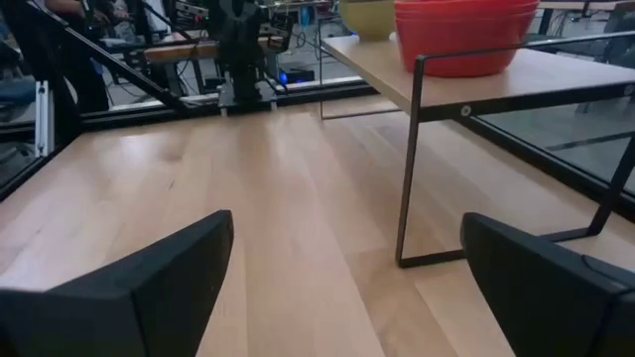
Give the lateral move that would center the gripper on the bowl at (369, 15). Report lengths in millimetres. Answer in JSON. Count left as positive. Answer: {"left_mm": -63}
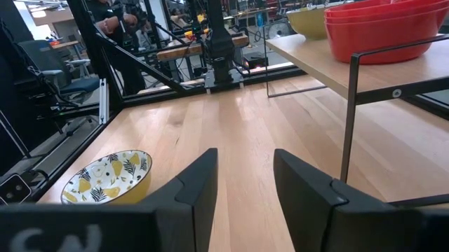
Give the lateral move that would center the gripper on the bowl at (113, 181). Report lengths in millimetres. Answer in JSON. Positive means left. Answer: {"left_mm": 190}
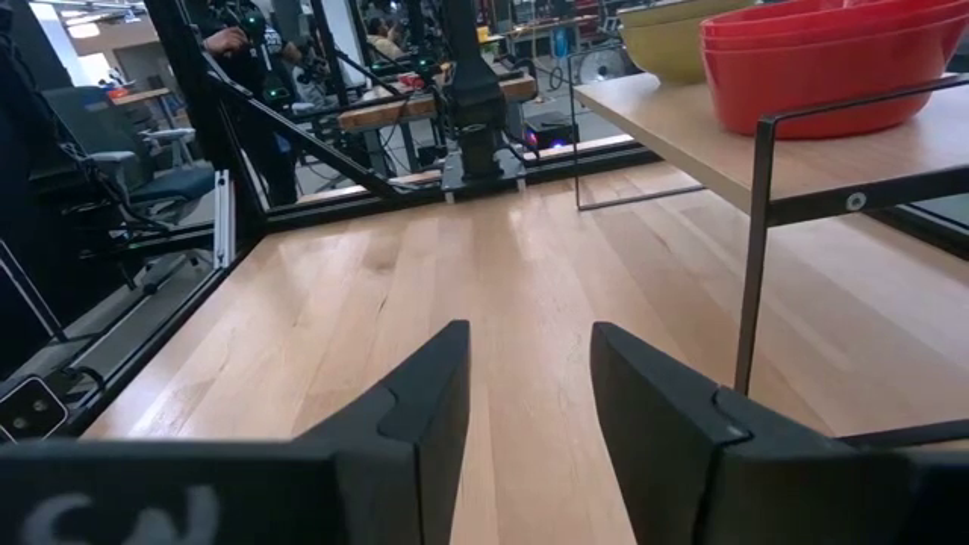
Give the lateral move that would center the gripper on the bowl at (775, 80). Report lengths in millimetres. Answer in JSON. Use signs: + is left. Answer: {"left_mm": -128}
